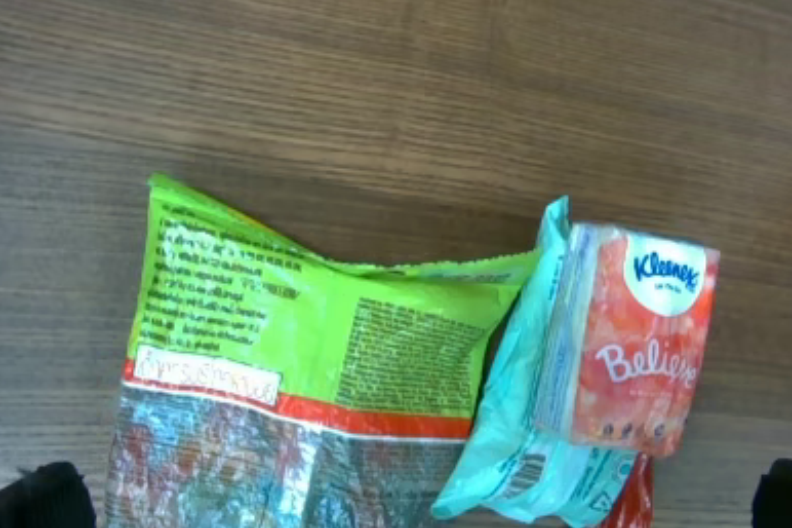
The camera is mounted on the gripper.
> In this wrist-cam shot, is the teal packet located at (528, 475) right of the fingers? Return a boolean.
True
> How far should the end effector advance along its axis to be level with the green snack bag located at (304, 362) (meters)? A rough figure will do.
0.12 meters.
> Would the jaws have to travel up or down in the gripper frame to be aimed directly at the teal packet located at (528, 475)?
Down.
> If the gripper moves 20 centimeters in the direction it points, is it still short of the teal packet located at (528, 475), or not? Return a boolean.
False
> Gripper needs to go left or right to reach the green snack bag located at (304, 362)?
Left.
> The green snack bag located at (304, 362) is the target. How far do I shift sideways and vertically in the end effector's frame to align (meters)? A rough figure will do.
Left: 0.04 meters / down: 0.06 meters.
